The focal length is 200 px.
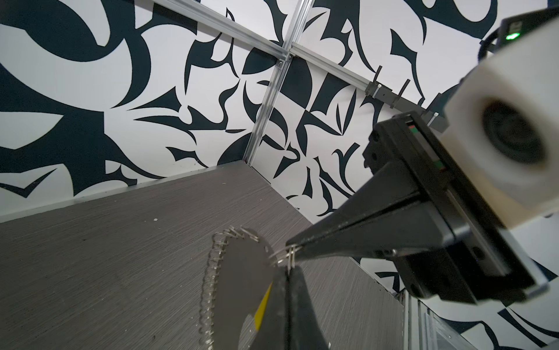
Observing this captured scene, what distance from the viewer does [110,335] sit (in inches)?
11.26

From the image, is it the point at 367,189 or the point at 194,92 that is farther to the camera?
the point at 194,92

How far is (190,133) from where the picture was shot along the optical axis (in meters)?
0.584

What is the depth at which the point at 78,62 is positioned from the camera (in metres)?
0.333

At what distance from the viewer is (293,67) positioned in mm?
701

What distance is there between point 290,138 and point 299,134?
0.139ft

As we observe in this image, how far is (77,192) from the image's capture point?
432 mm

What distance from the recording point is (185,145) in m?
0.596

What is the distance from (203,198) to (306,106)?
0.446m

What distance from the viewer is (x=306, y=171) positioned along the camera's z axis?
2.449 ft

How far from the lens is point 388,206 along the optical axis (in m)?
0.103

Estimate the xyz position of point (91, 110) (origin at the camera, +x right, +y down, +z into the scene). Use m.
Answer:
(-0.382, -0.102, 0.381)

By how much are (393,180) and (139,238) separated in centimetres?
49.1

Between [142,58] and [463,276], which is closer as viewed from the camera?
[463,276]

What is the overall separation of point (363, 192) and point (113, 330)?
0.413m

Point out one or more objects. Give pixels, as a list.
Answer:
- small silvery ring (287, 256)

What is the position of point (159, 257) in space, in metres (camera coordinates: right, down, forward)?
(-0.258, 0.171, 0.395)

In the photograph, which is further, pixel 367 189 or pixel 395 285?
pixel 395 285
